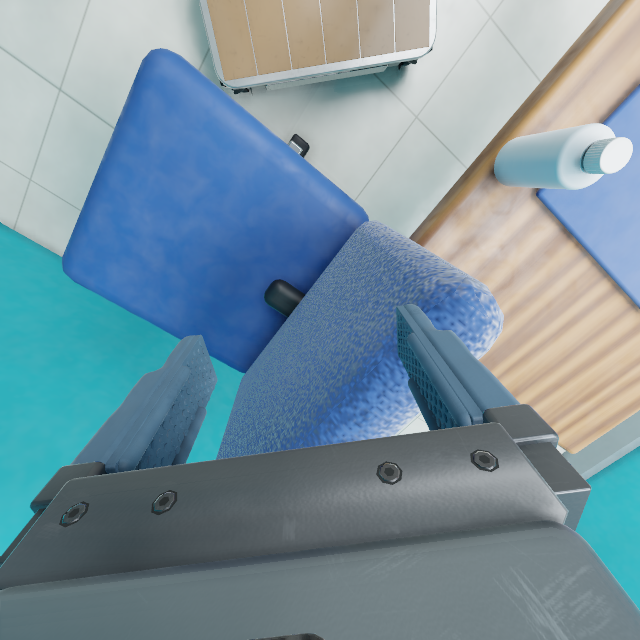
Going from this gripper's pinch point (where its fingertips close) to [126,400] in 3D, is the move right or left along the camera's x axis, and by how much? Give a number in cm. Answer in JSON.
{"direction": "left", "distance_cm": 5.9}

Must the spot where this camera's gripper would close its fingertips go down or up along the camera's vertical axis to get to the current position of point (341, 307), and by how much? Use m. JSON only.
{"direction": "up", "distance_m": 0.027}

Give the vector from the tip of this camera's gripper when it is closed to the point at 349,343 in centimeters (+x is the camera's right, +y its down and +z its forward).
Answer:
(3.6, 0.9, 12.7)

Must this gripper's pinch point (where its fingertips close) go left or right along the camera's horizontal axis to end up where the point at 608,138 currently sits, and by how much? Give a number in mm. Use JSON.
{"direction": "right", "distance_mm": 243}

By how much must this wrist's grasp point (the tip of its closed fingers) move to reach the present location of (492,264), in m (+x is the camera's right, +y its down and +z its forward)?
(0.243, -0.088, 0.258)

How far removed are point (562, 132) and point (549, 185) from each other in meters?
0.044

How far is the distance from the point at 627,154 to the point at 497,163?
0.125 metres

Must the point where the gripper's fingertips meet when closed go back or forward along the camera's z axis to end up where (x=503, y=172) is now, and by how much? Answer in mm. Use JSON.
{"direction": "forward", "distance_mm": 189}

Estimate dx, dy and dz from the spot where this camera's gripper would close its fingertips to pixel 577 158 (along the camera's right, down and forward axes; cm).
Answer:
(23.0, -15.1, 10.7)

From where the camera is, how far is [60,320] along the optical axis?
89.5 cm

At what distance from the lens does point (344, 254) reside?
47.7cm

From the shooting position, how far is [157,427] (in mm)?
97

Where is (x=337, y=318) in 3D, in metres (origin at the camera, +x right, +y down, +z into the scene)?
(0.020, -0.002, 0.343)

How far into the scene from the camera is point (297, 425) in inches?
10.87

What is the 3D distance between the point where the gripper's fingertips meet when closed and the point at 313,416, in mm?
131

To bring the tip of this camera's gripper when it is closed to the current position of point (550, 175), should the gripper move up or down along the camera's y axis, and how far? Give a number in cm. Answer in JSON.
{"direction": "up", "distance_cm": 14.6}

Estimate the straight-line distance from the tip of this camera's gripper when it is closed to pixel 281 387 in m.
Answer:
0.236

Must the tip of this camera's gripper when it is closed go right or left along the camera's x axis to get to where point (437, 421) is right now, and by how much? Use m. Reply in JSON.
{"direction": "right", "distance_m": 0.050}

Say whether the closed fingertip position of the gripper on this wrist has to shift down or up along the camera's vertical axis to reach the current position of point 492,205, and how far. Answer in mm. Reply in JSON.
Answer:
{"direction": "up", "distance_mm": 156}

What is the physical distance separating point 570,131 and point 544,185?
4.7cm
